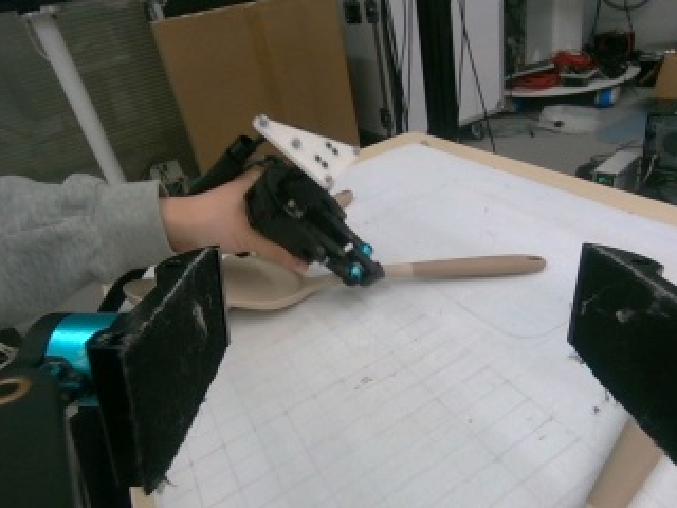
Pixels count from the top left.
- camera to the surface at (204,26) distance pls
Measure in cm. Number only.
= 173
- The surface at (553,53) or the surface at (557,238), which one's closer?
= surface at (557,238)
- Depth to the surface at (354,37), please. Measure in cm. Number only.
= 224
- Which would the camera see as farther away: the surface at (7,257) or the surface at (113,102)?
= surface at (113,102)
- Tell me how far into the scene the surface at (485,265) sits, measured from the camera. Measure in cm. Number only.
= 42
